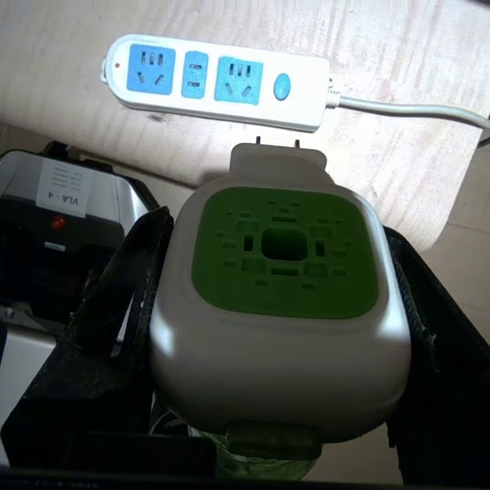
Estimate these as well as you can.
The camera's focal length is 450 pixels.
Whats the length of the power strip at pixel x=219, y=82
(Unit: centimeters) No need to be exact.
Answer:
It measures roughly 18 cm.
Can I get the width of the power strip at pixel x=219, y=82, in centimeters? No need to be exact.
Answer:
It's about 6 cm across.
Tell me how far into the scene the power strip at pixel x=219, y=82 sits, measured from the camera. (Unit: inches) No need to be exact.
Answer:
Somewhere near 14 in.
